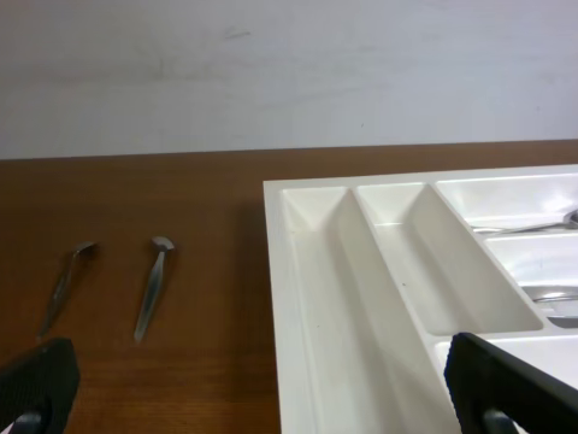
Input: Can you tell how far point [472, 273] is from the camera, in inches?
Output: 13.1
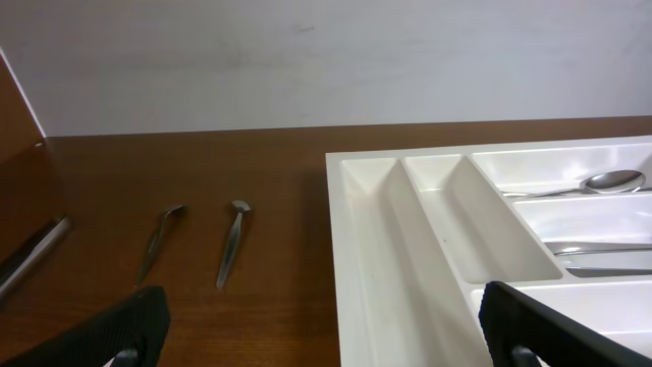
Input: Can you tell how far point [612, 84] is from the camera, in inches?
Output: 22.9
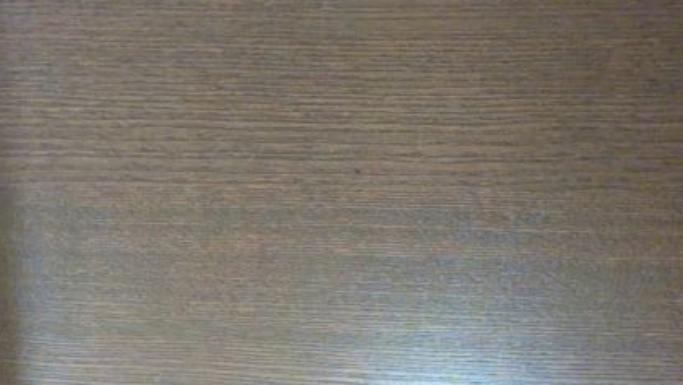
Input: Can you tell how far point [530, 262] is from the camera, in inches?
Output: 10.9
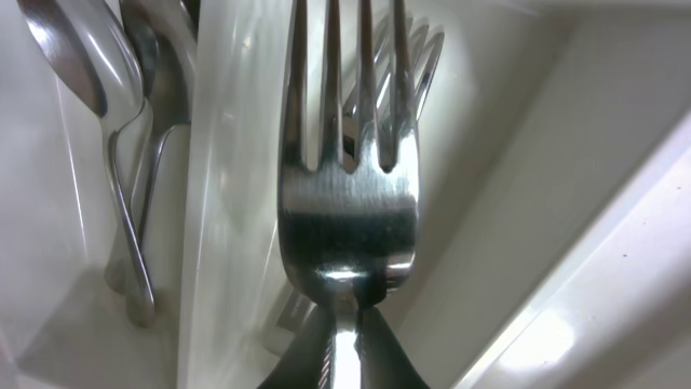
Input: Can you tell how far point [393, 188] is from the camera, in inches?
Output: 3.1
